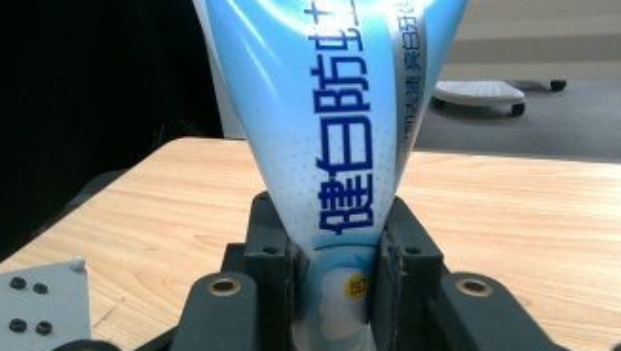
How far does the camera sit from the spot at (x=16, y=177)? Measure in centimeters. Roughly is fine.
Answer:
It's about 120 cm away.
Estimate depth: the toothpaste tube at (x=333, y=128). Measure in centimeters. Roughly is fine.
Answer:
Approximately 7 cm.
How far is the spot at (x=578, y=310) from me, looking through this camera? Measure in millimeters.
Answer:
Estimated at 249 mm.
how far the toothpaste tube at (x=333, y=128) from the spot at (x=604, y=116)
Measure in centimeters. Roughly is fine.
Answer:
I'd say 207 cm.
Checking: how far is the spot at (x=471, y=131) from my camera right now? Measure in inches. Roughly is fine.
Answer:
About 70 in.
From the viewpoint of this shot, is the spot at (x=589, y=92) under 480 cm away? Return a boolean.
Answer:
true
